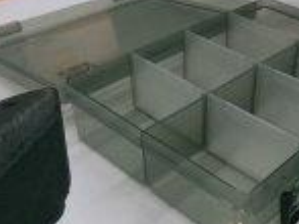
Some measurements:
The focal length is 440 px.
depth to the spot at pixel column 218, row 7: 44.5 cm.
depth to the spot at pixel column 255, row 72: 27.0 cm.
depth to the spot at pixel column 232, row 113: 23.3 cm.
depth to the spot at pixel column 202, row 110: 24.6 cm.
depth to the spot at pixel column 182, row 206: 22.4 cm.
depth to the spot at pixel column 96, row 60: 35.8 cm.
